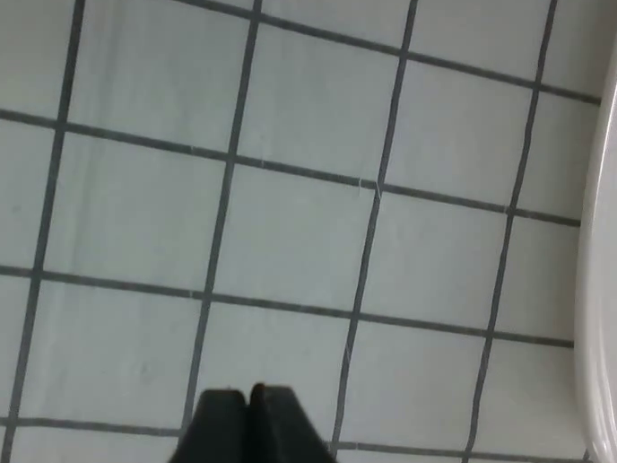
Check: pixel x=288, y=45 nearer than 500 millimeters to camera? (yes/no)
yes
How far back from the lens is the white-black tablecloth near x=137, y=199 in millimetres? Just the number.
218
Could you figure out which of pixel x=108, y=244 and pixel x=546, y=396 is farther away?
pixel x=546, y=396
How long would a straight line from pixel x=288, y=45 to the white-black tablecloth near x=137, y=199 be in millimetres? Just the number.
62
